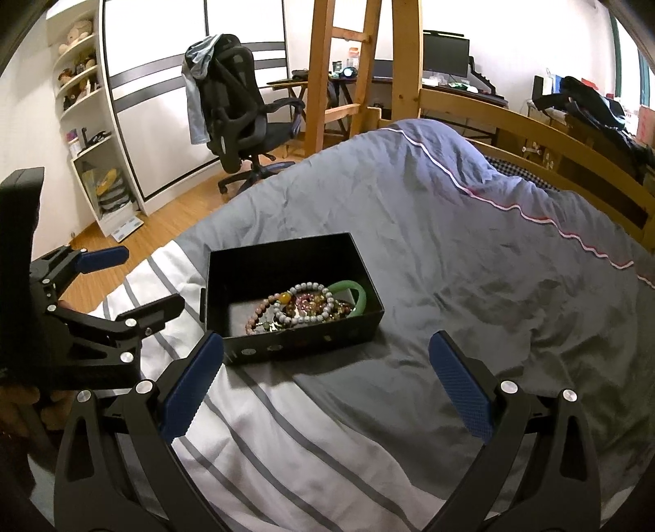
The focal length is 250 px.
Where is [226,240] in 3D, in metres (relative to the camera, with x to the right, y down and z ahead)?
(-0.143, -0.035, 0.340)

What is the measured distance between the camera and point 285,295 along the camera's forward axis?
30.3cm

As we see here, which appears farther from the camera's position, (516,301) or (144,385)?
(516,301)

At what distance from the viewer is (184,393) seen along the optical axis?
71 millimetres

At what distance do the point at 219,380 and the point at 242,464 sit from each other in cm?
9.5

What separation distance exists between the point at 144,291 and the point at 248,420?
21.1 cm

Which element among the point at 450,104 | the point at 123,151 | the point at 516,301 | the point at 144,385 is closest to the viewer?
the point at 144,385

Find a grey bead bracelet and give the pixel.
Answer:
[305,317]

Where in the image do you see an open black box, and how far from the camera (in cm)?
[282, 266], 31.7 cm

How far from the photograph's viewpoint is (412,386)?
0.758ft

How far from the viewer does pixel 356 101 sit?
76.3cm

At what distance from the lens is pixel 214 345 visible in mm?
100

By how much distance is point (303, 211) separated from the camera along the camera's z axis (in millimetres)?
398

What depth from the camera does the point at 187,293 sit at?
0.932 ft

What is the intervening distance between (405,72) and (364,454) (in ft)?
3.11

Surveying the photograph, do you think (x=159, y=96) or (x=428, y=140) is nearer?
(x=428, y=140)

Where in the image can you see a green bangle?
[355,290]

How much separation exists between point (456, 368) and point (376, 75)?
1998 millimetres

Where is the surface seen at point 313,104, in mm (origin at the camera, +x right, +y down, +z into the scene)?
(-40, -438, 593)

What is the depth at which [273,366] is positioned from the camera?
10.02 inches
